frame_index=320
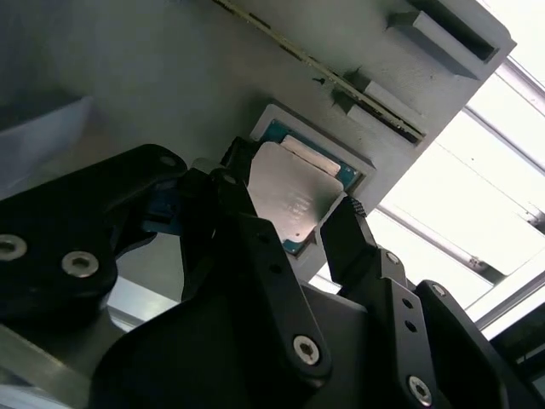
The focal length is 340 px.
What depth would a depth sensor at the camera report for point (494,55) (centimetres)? The estimated depth of point (494,55) from the camera is 11.7 centimetres.
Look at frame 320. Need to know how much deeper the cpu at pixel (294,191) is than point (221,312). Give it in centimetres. The cpu at pixel (294,191) sits deeper in the scene than point (221,312), by 7.3 centimetres.
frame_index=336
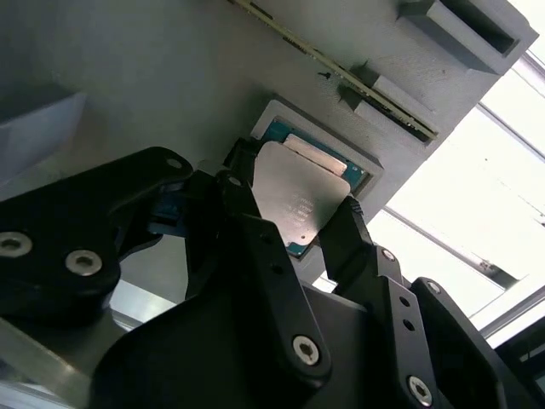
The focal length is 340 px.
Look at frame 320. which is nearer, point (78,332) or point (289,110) Depth-wise, of point (78,332) and point (289,110), the nearer is point (78,332).
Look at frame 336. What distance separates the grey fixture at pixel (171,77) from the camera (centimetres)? From the lens, the grey fixture at pixel (171,77) is about 13.8 centimetres away.
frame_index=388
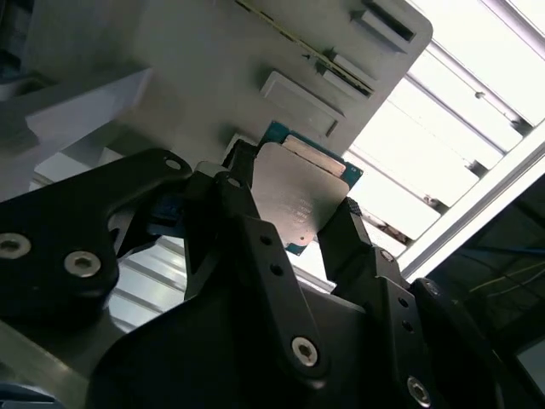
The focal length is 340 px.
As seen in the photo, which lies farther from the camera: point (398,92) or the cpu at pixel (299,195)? Between point (398,92) and the cpu at pixel (299,195), the more distant from the lens is point (398,92).
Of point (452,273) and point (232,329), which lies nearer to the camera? Looking at point (452,273) and point (232,329), what sits nearer the lens is point (232,329).
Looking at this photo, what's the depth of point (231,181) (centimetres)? The estimated depth of point (231,181) from the camera is 11.4 centimetres.
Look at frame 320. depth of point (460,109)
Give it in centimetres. The range from the camera to point (460,109) is 14.9 centimetres.
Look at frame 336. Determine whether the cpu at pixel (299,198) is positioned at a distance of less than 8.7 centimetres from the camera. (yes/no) no
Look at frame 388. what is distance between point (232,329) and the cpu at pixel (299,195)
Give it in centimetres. The distance from point (232,329) to the cpu at pixel (299,195) is 8.3 centimetres.
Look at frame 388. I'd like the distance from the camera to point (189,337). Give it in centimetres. Point (189,337) sits 6.5 centimetres from the camera.
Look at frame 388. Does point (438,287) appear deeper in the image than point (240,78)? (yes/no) no
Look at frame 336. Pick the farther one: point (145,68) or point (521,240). Of point (145,68) and point (521,240), the one with the larger depth is point (521,240).
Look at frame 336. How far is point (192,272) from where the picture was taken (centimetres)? Point (192,272) lies at roughly 10.5 centimetres from the camera.
